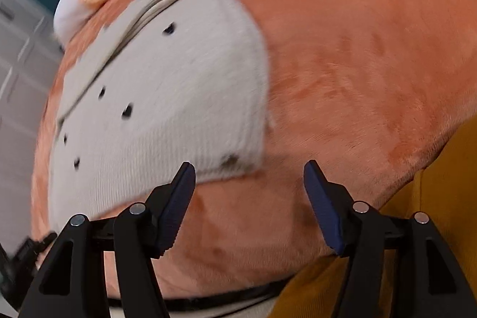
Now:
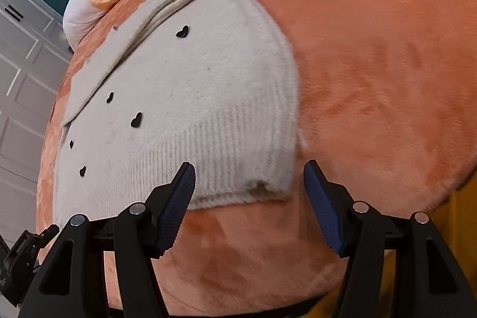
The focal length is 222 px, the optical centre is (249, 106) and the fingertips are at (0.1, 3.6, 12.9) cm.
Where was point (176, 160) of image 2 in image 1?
[162, 144]
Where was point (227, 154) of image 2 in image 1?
[206, 135]
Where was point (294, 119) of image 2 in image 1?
[263, 102]
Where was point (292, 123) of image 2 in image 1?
[262, 106]
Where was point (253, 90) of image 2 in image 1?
[229, 79]
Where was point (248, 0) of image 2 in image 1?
out of view
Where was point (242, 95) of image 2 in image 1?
[220, 83]
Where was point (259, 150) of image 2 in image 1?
[232, 131]
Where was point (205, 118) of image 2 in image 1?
[188, 105]
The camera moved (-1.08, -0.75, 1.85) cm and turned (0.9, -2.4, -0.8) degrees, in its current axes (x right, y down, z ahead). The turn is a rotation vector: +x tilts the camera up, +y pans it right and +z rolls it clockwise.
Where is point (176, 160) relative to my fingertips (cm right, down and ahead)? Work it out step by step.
Match in image 1: (162, 144)
Lens distortion: too large to triangulate
Estimated depth ≈ 17.1 cm
Right of the camera ≈ -6.0 cm
Down from the camera ≈ 4.5 cm
From the fingertips = (right, down, depth) - fingertips = (-6.0, 4.5, 17.1) - (0.1, 3.6, 12.9) = (-6.1, 0.9, 4.2) cm
Would closing now pinch that exact spot? no
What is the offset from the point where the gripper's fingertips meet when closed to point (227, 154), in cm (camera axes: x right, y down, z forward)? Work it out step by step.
Match in image 1: (206, 135)
Lens distortion: small
With the camera's turn undone = (206, 135) rotated by (-0.9, 2.4, 0.8) degrees = (215, 138)
Shift in y = 138 - 154 = -16 px
Pixels from centre = 138 - 106 = 32 px
Depth = (focal length * move down - pixels from centre * move ahead) / shift = (222 * (-0.75) - 32 * 1.85) / (-16) = (-166.5 - 59.2) / (-16) = -225.7 / (-16) = 14.1 cm
Right of the camera = (x - centre x) * depth / focal length = (227 - 249) * 14.1 / 222 = -1.4 cm
Down from the camera = (y - centre y) * depth / focal length = (154 - 106) * 14.1 / 222 = 3.0 cm
From the fingertips = (right, down, depth) - fingertips = (-1.4, 3.0, 14.1) - (0.1, 3.6, 12.9) = (-1.5, -0.6, 1.2) cm
Would closing now pinch that exact spot? maybe
